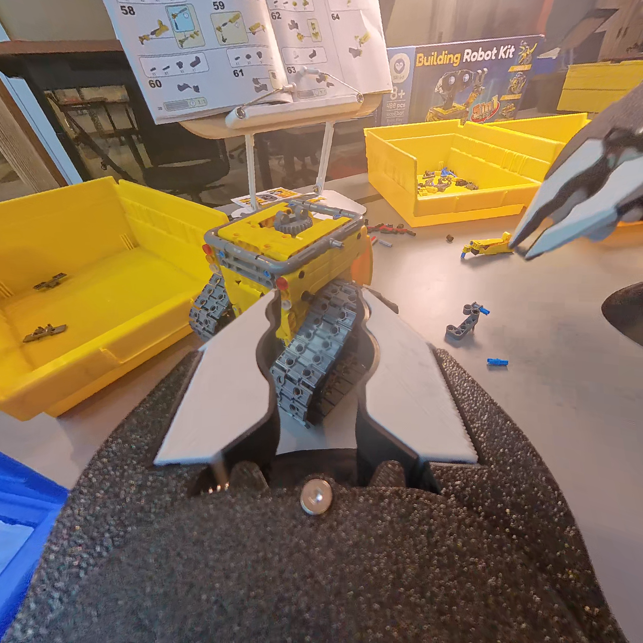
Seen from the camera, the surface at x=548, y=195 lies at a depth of 0.25 m.
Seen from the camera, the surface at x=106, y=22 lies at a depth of 2.46 m.
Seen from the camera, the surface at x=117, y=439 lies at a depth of 0.07 m.
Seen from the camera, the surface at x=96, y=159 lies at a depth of 3.12 m.
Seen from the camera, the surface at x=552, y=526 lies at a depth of 0.05 m.
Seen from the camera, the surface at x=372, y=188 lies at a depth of 0.61 m.
